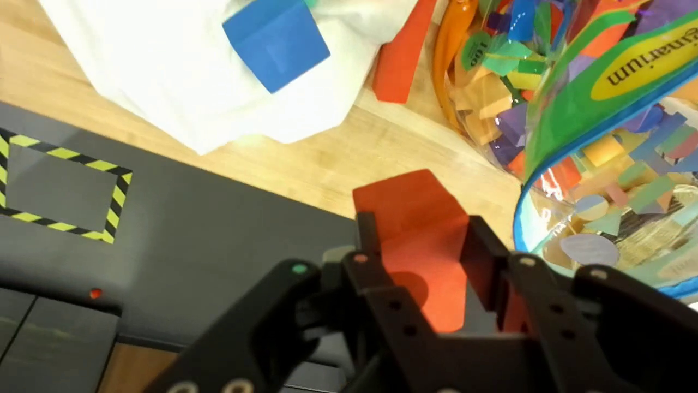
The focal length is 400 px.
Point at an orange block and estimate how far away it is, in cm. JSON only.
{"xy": [420, 214], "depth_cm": 16.2}
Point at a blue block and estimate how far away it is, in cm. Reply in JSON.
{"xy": [272, 33], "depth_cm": 35.8}
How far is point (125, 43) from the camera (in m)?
0.396
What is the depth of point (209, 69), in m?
0.430
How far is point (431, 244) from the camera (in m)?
0.157
